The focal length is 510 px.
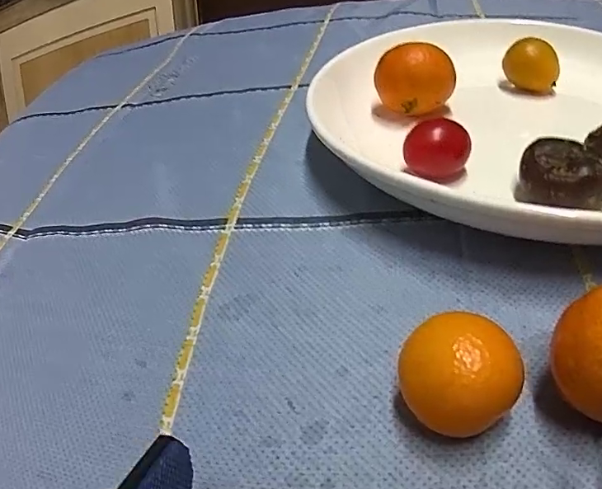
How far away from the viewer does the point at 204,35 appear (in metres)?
0.528

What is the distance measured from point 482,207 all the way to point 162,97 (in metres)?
0.320

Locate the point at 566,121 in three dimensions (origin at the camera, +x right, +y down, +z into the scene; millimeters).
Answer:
(154, -77, 267)

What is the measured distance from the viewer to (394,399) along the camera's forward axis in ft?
0.515

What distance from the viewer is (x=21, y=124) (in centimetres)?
43.8

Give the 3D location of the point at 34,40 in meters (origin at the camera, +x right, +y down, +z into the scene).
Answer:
(-0.695, -0.523, 1.091)

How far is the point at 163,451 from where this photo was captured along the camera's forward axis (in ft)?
0.334

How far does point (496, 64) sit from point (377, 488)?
30.2 centimetres

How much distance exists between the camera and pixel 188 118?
360 millimetres

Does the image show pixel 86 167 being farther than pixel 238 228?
Yes

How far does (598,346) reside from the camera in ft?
0.371

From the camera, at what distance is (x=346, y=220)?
0.233m

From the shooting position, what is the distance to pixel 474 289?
18.6cm

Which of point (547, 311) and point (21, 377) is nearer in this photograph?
point (547, 311)

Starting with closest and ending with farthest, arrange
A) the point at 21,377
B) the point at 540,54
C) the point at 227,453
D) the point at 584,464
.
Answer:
the point at 584,464
the point at 227,453
the point at 21,377
the point at 540,54

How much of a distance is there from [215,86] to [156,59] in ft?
0.467

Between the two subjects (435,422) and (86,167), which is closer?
(435,422)

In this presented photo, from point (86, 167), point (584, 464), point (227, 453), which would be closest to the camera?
point (584, 464)

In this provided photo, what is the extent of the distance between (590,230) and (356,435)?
4.23 inches

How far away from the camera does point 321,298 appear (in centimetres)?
19.8

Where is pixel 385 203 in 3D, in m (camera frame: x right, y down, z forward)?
(0.040, -0.020, 0.238)

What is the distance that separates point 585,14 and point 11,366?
581mm

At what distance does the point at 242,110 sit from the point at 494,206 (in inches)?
9.05
